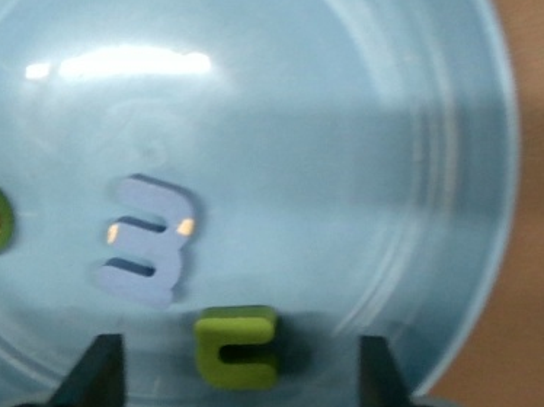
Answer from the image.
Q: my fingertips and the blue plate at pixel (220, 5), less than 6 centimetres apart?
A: no
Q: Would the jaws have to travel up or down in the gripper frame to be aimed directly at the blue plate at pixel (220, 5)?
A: up
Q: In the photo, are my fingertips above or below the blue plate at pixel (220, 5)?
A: below
